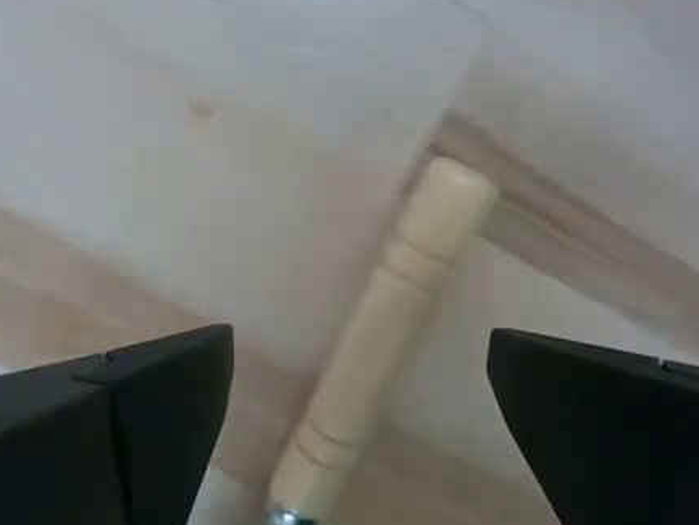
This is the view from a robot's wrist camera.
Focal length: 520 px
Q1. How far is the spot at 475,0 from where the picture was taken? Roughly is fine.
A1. 12 centimetres

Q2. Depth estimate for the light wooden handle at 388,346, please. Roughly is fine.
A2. 13 centimetres

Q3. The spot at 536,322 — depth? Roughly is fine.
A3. 14 centimetres

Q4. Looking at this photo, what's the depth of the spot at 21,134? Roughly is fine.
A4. 12 centimetres

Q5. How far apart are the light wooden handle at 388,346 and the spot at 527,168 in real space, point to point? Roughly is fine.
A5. 6 centimetres

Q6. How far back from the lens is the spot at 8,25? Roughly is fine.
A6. 12 centimetres

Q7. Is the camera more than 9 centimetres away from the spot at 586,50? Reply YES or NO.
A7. YES

